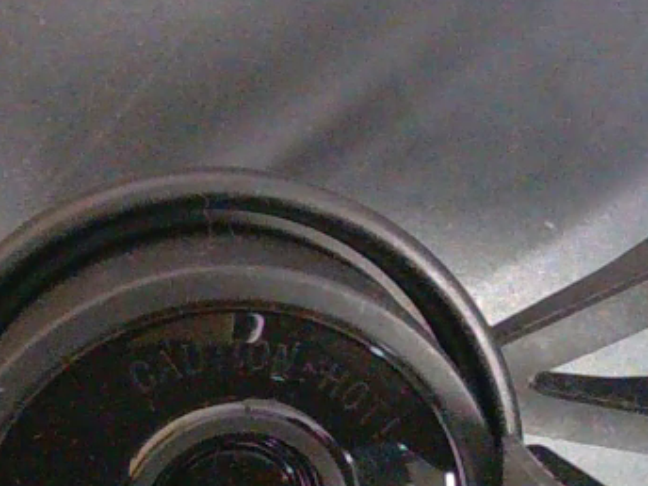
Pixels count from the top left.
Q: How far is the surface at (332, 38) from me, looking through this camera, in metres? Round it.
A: About 0.21 m.
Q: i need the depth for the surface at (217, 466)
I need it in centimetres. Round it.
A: About 8 cm.
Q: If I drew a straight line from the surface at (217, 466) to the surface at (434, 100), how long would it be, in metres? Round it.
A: About 0.16 m.
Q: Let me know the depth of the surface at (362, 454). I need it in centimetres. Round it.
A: About 9 cm.
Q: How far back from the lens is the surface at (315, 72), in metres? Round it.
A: About 0.21 m.
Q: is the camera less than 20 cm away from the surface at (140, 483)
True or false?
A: True.
